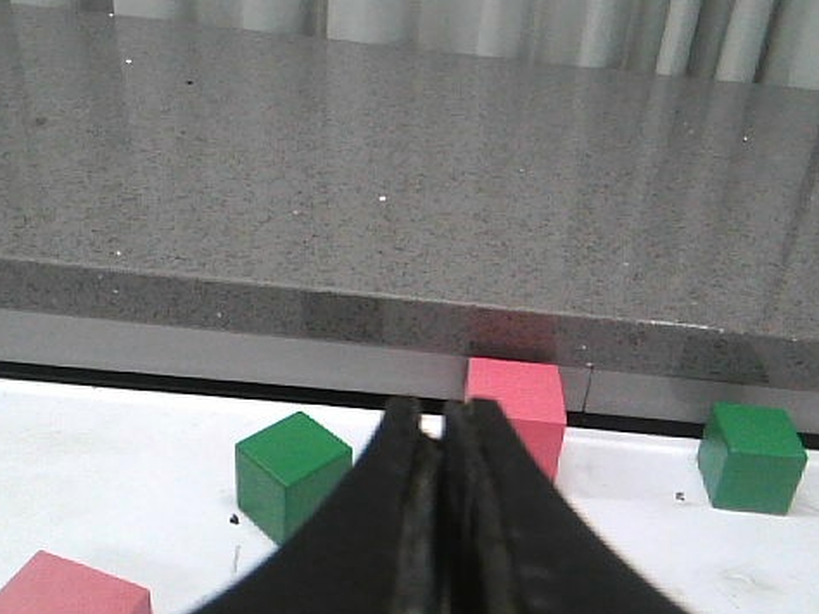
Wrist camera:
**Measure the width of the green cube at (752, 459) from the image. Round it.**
About 7 cm.

